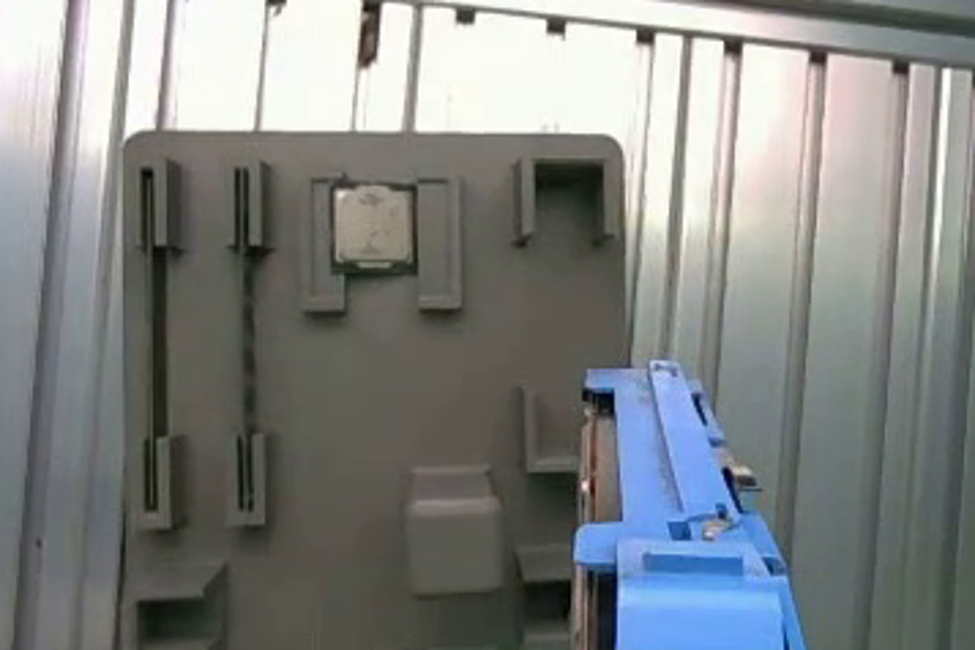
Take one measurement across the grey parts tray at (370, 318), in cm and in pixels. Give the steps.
Physical span ≈ 21.5 cm
Edges: (372, 135), (372, 648)
Span in pixels = 648 - 135 = 513 px
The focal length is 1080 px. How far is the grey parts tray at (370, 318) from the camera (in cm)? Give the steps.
Depth = focal length · physical span / span in pixels = 1080 · 21.5 / 513 = 45.3 cm
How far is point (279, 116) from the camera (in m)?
0.46
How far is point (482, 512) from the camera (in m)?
0.32
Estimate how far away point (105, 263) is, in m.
0.45
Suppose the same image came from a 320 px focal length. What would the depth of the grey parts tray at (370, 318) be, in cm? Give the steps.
Depth = focal length · physical span / span in pixels = 320 · 21.5 / 513 = 13.4 cm
